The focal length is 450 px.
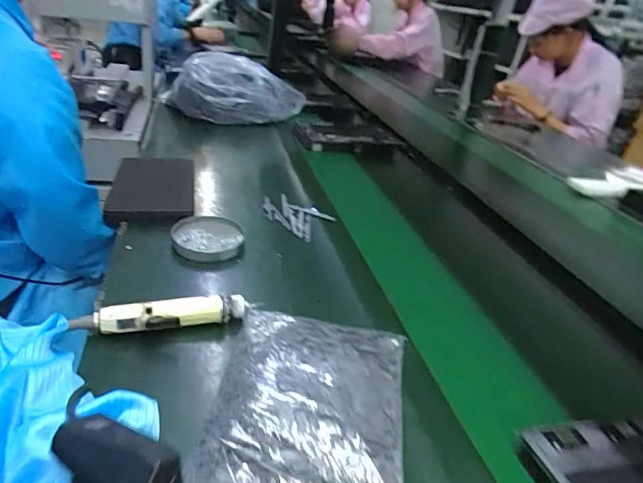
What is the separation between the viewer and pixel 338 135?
123.5 cm

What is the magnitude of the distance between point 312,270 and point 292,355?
0.734ft

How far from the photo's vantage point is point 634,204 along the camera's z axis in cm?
114.3

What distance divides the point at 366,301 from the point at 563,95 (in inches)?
77.23

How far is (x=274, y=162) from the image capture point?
1096 millimetres

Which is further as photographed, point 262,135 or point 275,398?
point 262,135

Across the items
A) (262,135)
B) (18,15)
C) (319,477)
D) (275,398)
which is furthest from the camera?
(262,135)

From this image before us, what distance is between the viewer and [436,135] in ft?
4.84

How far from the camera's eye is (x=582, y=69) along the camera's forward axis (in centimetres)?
208.0

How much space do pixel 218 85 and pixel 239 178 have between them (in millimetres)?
262

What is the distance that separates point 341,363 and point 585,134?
6.523 feet

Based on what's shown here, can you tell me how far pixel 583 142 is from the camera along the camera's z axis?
213.4 cm

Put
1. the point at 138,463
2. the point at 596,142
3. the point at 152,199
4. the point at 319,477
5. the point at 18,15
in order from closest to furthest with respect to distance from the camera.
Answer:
the point at 138,463 < the point at 319,477 < the point at 18,15 < the point at 152,199 < the point at 596,142

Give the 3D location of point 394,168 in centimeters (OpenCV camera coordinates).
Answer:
(18.2, -19.4, 124.2)

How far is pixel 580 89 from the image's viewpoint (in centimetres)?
211.7

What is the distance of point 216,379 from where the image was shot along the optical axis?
0.47 meters

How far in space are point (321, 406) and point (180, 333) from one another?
213 mm

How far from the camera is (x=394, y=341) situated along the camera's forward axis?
553 millimetres

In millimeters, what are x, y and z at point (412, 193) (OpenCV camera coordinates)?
(226, -126, 1227)

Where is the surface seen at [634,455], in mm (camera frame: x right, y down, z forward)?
(279, 196, 471)

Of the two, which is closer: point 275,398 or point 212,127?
point 275,398

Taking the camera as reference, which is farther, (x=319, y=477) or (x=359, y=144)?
(x=359, y=144)

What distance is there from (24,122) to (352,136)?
2.807 ft
